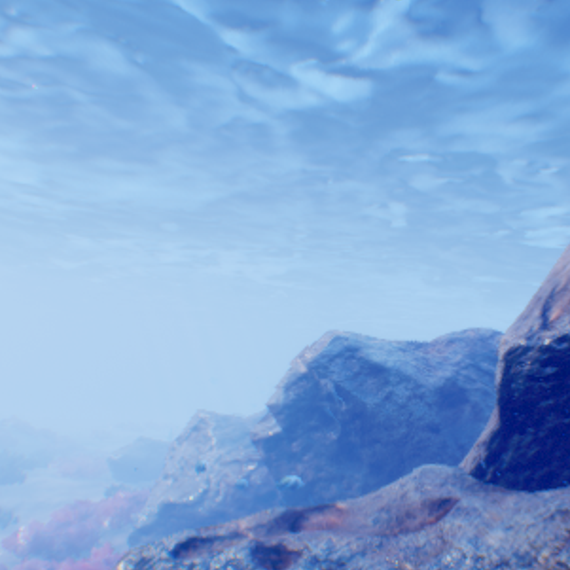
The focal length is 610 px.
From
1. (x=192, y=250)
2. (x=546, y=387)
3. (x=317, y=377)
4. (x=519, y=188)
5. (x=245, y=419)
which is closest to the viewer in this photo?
(x=546, y=387)

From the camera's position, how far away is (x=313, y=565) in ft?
17.3

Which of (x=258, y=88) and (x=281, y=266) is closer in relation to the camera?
(x=258, y=88)

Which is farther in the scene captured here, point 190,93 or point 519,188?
point 519,188

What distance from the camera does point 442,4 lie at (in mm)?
13485

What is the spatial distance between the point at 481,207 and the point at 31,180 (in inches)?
807

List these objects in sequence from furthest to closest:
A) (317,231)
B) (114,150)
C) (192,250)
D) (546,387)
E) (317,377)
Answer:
1. (192,250)
2. (317,231)
3. (114,150)
4. (317,377)
5. (546,387)

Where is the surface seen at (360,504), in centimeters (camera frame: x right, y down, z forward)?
(83, 239, 629)

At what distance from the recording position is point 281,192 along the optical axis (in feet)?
91.3

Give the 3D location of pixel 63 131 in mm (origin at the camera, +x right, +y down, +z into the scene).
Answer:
(-7530, -5229, 24292)

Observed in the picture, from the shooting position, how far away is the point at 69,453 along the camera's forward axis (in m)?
36.2

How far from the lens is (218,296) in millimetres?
64052

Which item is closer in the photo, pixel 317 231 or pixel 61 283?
pixel 317 231

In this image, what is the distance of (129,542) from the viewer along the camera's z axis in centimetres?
1438

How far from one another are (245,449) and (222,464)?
1.96 ft

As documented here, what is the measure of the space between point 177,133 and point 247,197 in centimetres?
684

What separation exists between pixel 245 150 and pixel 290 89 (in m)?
5.41

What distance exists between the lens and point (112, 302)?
78703 millimetres

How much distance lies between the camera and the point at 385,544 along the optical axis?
17.0 feet

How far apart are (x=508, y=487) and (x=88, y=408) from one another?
72.8m

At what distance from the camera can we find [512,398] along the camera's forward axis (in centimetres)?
528

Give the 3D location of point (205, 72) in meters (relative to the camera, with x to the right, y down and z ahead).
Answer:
(-1.96, -5.70, 18.25)

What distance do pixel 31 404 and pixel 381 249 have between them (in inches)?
2087
